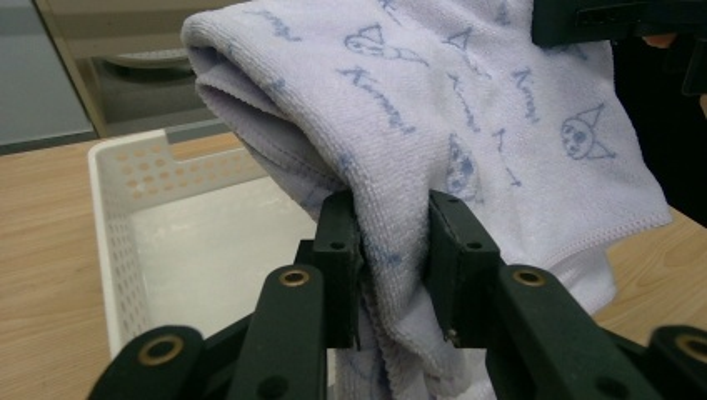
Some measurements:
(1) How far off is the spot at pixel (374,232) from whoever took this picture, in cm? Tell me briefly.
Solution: Roughly 8.8 centimeters from the viewpoint.
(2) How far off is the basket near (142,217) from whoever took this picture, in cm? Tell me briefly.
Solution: Roughly 37.3 centimeters from the viewpoint.
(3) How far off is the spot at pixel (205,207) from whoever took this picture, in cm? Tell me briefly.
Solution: Roughly 39.4 centimeters from the viewpoint.
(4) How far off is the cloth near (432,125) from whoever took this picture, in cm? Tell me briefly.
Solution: Roughly 9.4 centimeters from the viewpoint.
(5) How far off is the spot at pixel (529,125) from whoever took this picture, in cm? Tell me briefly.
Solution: Roughly 16.1 centimeters from the viewpoint.
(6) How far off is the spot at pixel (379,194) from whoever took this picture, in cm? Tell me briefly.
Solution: Roughly 8.4 centimeters from the viewpoint.
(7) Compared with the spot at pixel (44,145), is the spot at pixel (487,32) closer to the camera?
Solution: yes
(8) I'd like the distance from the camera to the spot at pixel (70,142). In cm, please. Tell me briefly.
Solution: 125.4 centimeters.
